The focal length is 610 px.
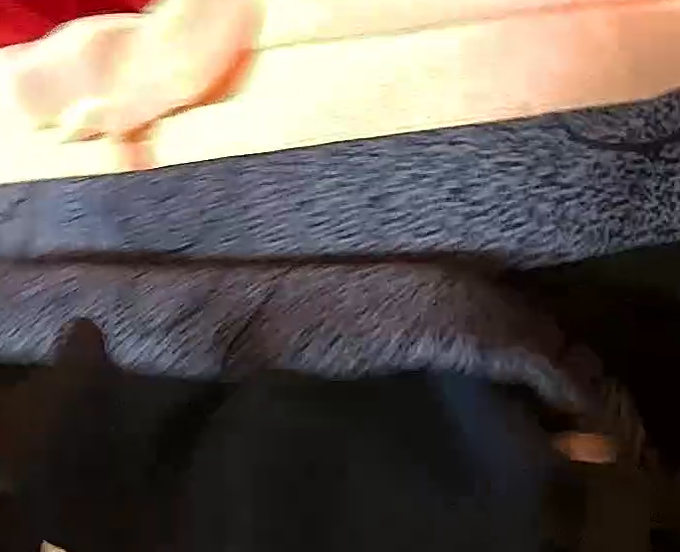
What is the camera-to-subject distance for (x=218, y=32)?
0.168 m

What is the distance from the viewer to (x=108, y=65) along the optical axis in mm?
197

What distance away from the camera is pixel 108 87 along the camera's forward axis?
0.666ft

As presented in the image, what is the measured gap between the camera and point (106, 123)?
0.217m

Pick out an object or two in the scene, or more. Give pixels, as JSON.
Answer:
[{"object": "pants", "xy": [484, 181]}]
